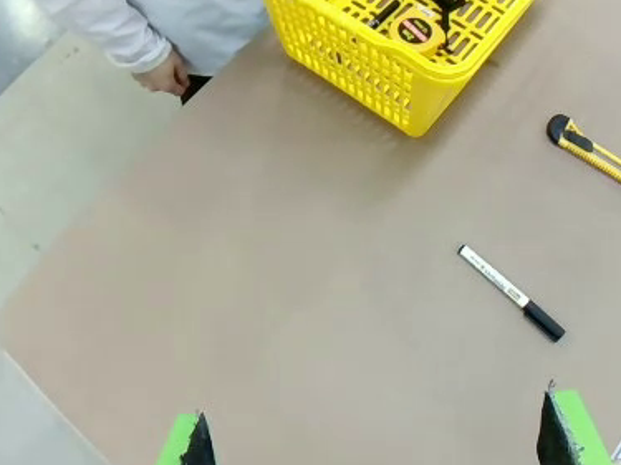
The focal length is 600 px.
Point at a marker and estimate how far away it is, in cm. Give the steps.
Position in the image: (500, 282)
Edges: (462, 245), (560, 337)
Apparent size = √((560 − 462)² + (337 − 245)²) = 134 px
Actual size ≈ 13.7 cm
Depth = focal length × actual size ÷ apparent size = 600 × 13.7 ÷ 134 = 61.3 cm
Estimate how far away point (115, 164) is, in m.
1.60
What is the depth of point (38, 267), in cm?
59.8
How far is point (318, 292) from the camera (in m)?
0.59
